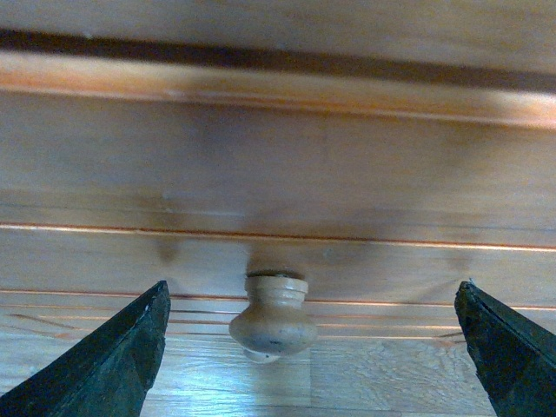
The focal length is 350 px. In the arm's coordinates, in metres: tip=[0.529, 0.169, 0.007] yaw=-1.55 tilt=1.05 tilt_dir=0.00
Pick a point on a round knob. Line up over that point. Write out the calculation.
Round knob: at (271, 317)
Where the gripper would land: (305, 290)
Offset right in the image: about -0.010 m
Offset up in the image: about -0.010 m
Image right, in the arm's axes = (cos(yaw), sin(yaw)) = (cos(-1.55), sin(-1.55)) = (0.021, -1.000)
Image up, in the arm's axes = (-sin(yaw), cos(yaw)) = (1.000, 0.021)
Move = offset right * image right + offset up * image up = -0.010 * (0.021, -1.000) + (-0.010) * (1.000, 0.021) = (-0.010, 0.010) m
Target = tip + move = (0.529, 0.169) + (-0.010, 0.010) = (0.519, 0.179) m
Length of the move = sqrt((-0.010)^2 + 0.010^2) = 0.014 m
Already lined up (within 0.02 m)? 0.014 < 0.02, so yes
